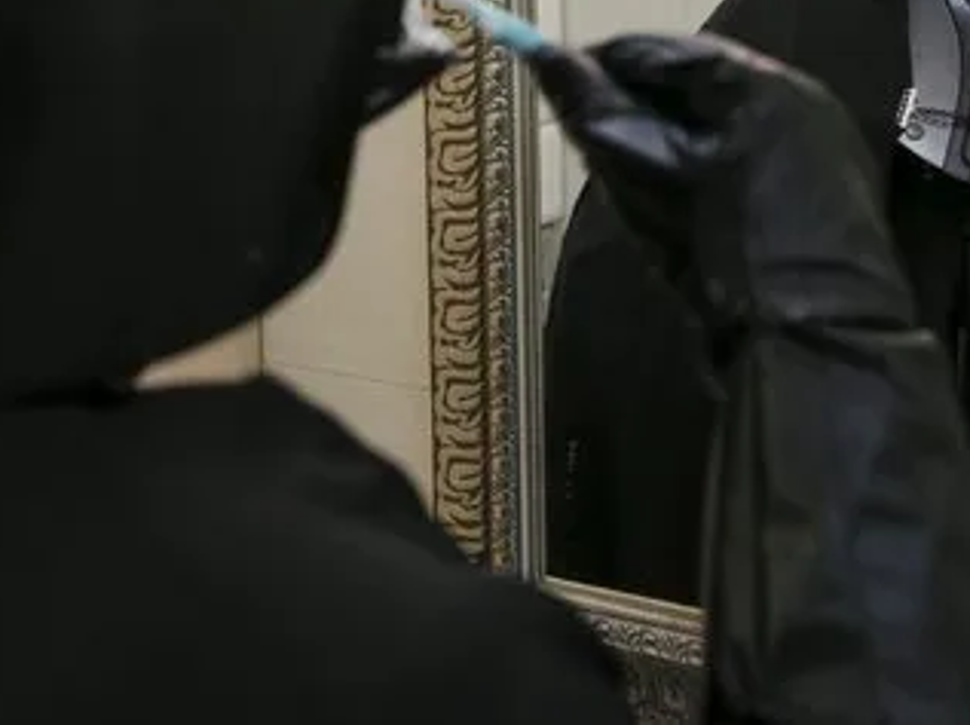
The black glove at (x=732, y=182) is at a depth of 1.169 m.
